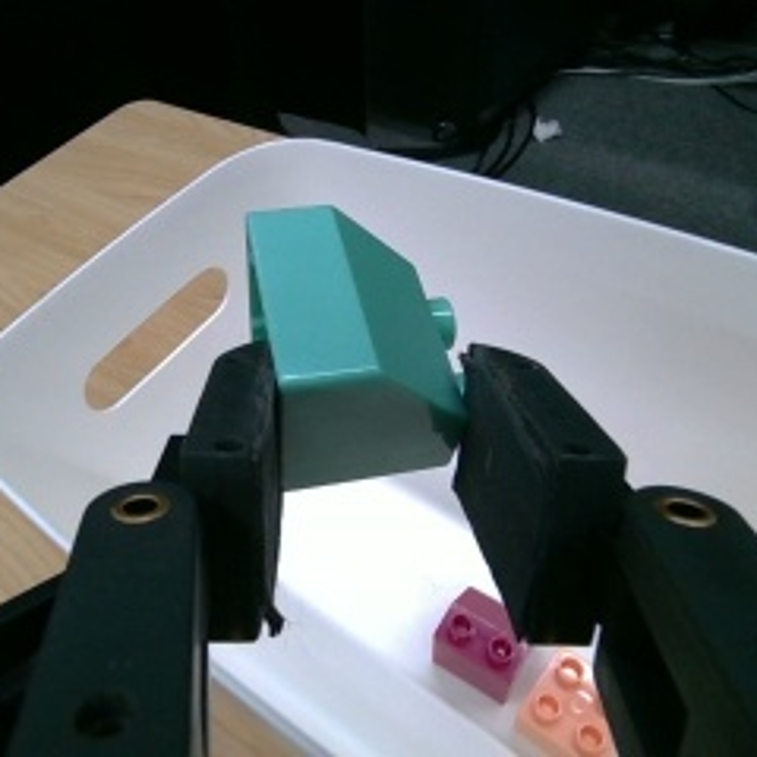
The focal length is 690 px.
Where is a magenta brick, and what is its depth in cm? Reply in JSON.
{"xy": [471, 645], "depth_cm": 25.1}
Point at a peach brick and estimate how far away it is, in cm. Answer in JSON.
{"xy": [566, 711], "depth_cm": 24.0}
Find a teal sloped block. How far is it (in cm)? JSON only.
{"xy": [345, 339], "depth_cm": 9.6}
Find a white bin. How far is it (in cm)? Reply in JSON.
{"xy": [755, 364], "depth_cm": 22.1}
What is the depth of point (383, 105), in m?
1.671
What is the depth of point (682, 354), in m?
0.237
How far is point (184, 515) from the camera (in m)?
0.069
